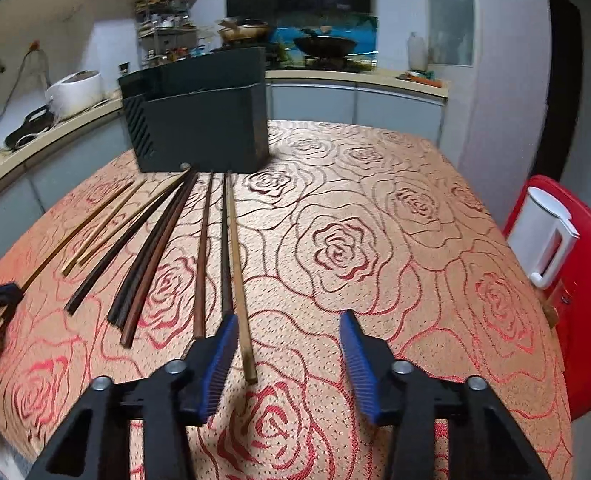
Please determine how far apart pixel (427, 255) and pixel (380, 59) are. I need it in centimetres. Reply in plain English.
I'd say 154.9 cm.
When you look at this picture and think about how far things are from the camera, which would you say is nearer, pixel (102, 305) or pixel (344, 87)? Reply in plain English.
The closer one is pixel (102, 305).
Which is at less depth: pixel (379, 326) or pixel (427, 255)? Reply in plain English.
Pixel (379, 326) is in front.
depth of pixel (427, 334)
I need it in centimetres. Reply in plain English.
About 14.6 cm from the camera.
